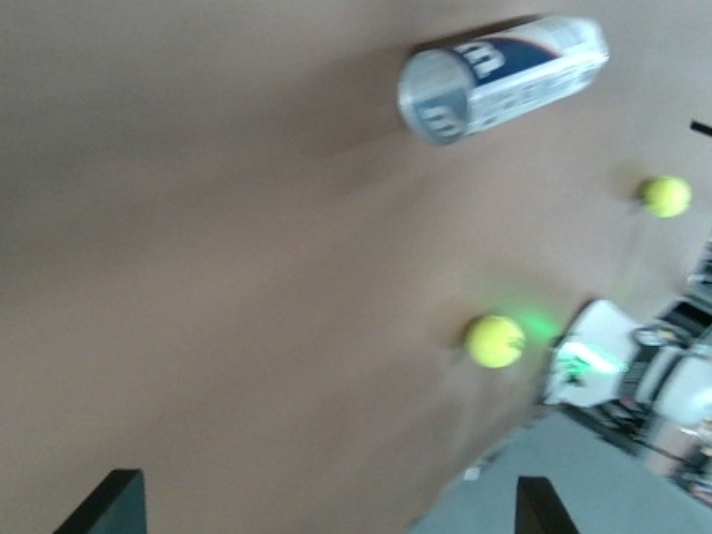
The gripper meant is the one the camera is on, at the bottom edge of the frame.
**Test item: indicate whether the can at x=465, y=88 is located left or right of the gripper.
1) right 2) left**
1

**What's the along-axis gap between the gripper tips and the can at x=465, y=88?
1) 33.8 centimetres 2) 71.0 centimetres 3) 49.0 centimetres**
1

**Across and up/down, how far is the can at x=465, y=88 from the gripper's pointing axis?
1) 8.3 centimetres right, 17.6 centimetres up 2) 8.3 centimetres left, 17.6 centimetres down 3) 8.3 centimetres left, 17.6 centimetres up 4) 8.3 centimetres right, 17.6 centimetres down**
1

